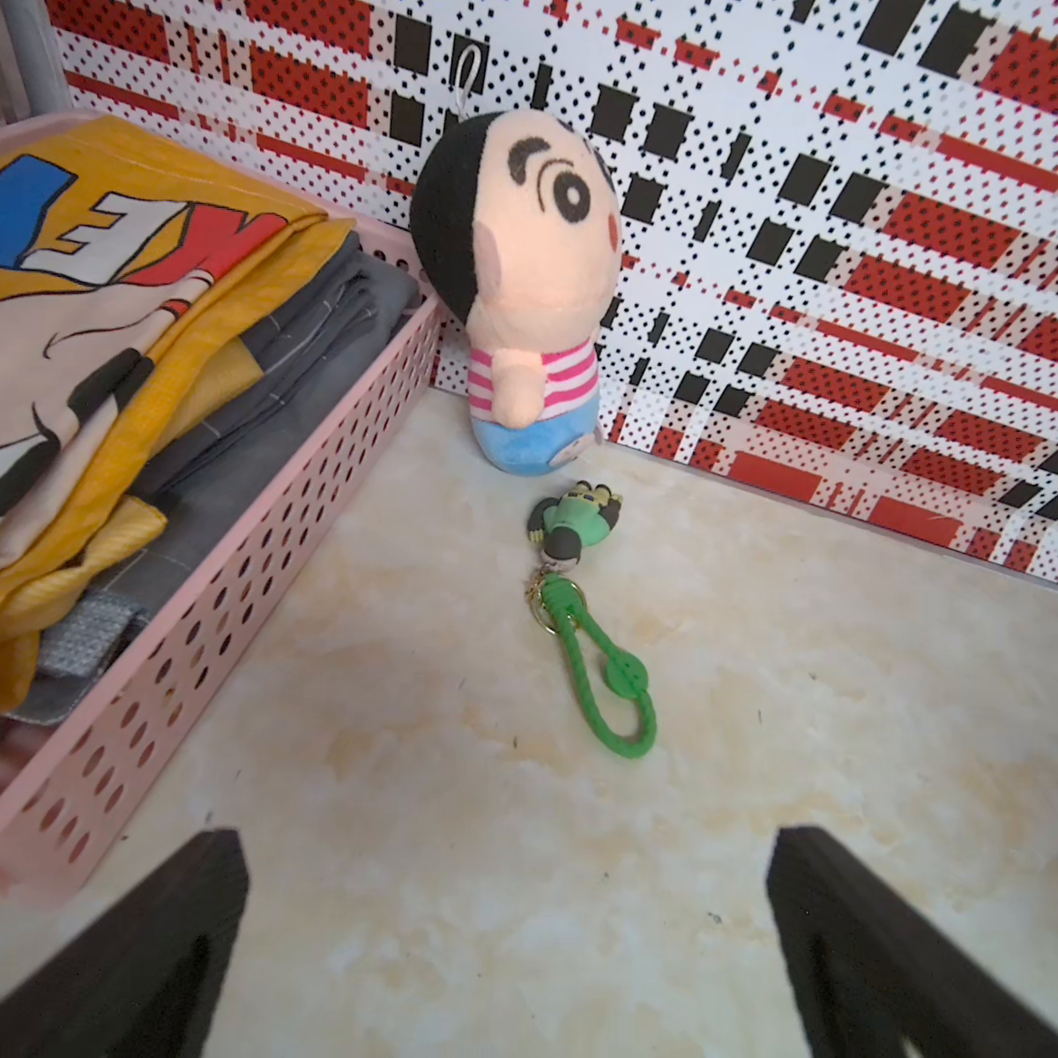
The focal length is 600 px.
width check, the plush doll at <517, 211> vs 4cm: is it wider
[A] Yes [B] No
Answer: A
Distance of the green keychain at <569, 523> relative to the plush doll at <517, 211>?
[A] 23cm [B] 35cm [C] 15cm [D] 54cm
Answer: C
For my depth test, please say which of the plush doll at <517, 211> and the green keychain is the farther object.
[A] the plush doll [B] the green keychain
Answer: B
